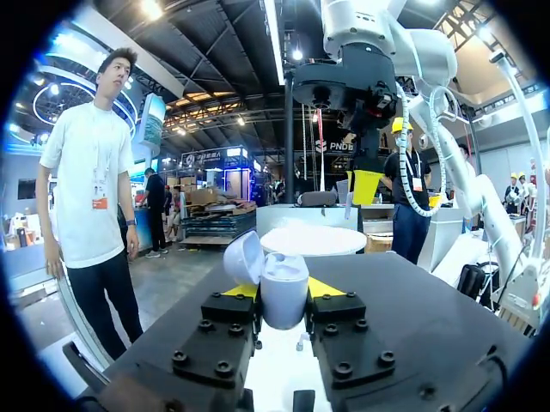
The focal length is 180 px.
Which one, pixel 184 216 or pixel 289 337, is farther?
pixel 184 216

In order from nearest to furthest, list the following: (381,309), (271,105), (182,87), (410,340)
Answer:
1. (410,340)
2. (381,309)
3. (182,87)
4. (271,105)

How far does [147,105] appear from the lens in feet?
6.627

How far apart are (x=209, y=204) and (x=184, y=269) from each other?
122.2 cm

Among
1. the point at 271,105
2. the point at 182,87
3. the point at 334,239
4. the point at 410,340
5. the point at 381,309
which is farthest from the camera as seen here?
the point at 271,105

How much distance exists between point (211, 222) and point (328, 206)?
6.909 ft

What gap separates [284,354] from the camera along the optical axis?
0.193 meters

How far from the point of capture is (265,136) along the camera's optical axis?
5285 millimetres

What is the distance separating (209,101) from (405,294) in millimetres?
6174

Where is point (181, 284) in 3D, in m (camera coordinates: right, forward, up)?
(-1.058, 1.558, -0.776)

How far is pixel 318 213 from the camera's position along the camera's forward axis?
1355 millimetres

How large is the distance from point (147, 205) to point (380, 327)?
10.336 ft

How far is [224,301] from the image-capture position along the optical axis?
76 millimetres

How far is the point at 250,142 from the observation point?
17.382 ft

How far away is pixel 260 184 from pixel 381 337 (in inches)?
196.19

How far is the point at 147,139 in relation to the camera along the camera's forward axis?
2.188 metres

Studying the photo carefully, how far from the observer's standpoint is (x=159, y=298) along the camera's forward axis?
1.229m

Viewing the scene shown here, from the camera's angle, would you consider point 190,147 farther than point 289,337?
Yes

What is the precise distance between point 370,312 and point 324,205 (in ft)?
3.621

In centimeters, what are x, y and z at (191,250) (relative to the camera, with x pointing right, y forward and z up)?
(-156.8, 275.1, -68.3)

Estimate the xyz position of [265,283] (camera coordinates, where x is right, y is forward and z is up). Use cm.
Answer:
(-0.9, 8.8, -3.8)

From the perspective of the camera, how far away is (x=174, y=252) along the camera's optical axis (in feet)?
8.359

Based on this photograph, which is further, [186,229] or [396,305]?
[186,229]
